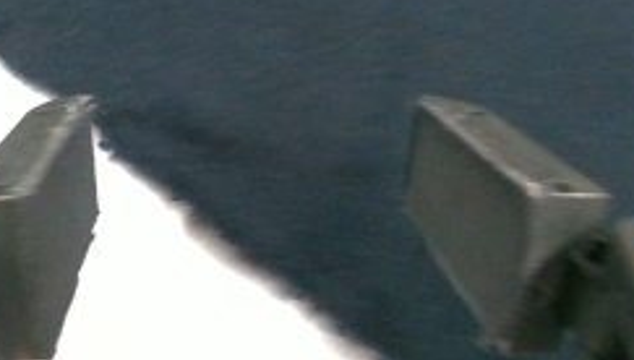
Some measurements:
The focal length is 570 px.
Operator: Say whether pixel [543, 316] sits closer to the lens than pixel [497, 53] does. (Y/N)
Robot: Y
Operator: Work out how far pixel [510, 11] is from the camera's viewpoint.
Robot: 0.19m
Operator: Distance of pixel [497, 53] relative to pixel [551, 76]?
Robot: 0.02m
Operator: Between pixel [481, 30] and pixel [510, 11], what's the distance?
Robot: 0.01m
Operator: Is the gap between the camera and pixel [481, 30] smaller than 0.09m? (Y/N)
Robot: N
